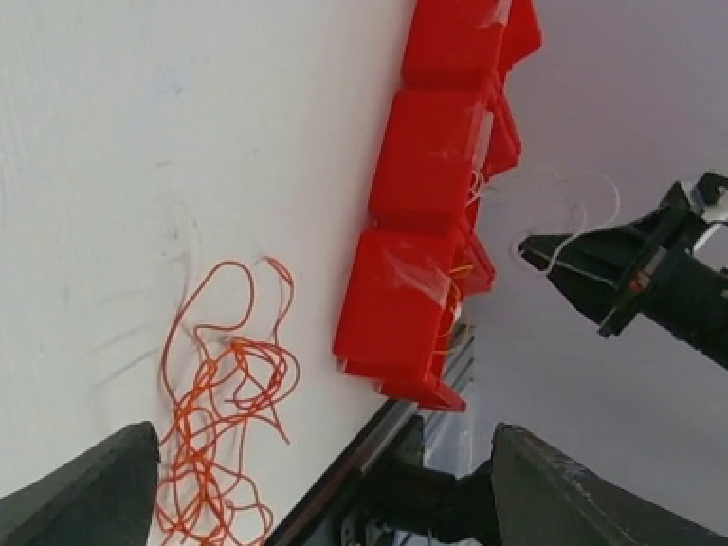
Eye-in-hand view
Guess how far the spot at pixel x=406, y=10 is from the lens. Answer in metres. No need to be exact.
0.63m
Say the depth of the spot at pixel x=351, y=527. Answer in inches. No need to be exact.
25in
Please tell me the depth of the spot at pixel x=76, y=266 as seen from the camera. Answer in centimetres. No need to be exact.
31cm
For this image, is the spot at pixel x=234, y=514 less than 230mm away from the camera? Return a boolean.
False
